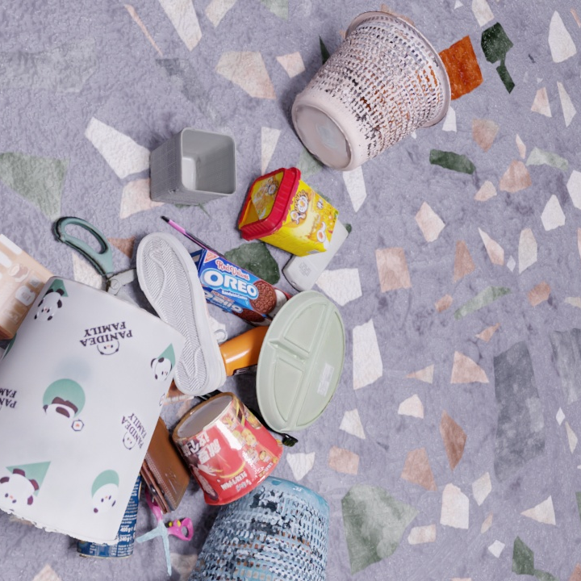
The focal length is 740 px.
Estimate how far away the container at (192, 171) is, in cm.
107.8
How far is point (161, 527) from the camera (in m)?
1.03
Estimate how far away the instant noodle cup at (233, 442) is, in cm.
105.7
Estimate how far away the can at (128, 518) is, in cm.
98.5
